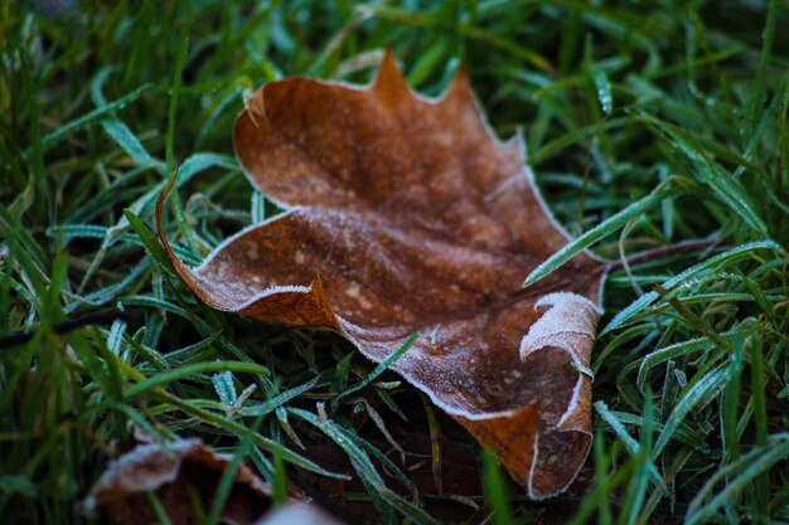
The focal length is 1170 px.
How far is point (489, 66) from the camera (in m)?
0.357
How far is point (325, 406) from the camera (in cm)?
25.6
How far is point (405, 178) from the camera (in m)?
0.292
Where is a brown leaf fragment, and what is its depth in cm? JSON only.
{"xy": [419, 257], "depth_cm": 27.8}
